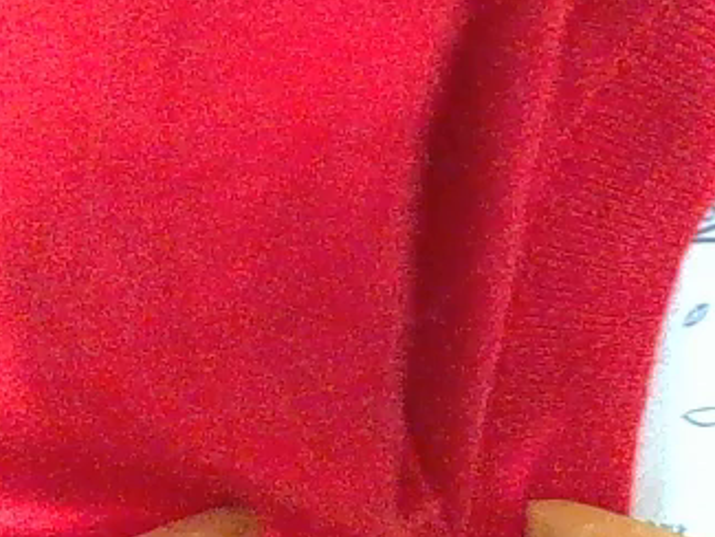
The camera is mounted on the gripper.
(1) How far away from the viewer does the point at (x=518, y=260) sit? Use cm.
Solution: I'd say 8.1 centimetres.
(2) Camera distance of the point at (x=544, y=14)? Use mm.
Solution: The depth is 73 millimetres.
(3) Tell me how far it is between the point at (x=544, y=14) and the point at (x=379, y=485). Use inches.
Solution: I'd say 1.8 inches.
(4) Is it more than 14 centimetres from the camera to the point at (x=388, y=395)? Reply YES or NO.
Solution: NO
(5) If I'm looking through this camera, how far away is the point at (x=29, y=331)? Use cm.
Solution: Looks like 8.4 centimetres.
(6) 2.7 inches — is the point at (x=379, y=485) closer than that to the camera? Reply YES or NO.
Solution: NO
